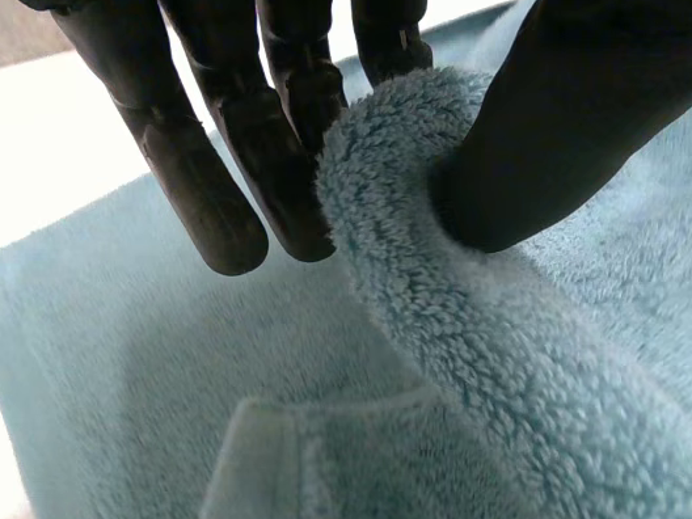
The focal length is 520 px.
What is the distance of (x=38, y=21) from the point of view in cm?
56.0

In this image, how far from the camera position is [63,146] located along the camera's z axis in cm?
37.0

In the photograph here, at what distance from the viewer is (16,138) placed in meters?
0.391

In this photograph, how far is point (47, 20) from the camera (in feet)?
1.846

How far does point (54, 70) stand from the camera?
513mm
